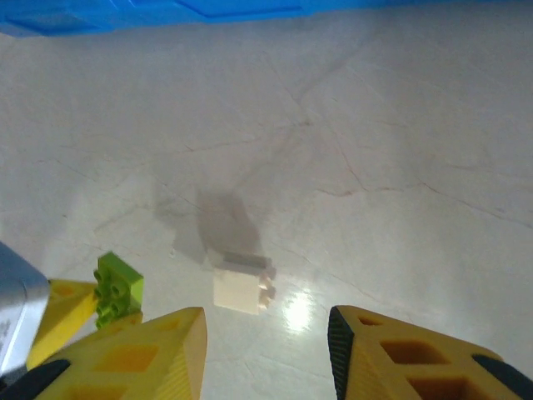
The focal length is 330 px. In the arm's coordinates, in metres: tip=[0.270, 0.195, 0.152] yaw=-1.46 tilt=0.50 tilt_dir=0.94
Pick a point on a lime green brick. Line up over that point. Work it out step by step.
Lime green brick: pixel (119, 289)
Going straight down, the gripper lands at: (344, 227)
Gap right in the image: about -0.118 m
Gap up in the image: about -0.030 m
Image right, in the arm's axes = (cos(yaw), sin(yaw)) = (cos(-1.46), sin(-1.46)) = (0.111, -0.994)
Image up, in the arm's axes = (-sin(yaw), cos(yaw)) = (0.994, 0.111)
Move = gap right * image right + gap up * image up = -0.118 * (0.111, -0.994) + (-0.030) * (0.994, 0.111) = (-0.043, 0.114) m
Target = tip + move = (0.270, 0.195) + (-0.043, 0.114) = (0.227, 0.309) m
Distance to move = sqrt((-0.043)^2 + 0.114^2) = 0.122 m
Lined up to begin with (within 0.02 m)? 0.122 >= 0.02, so no
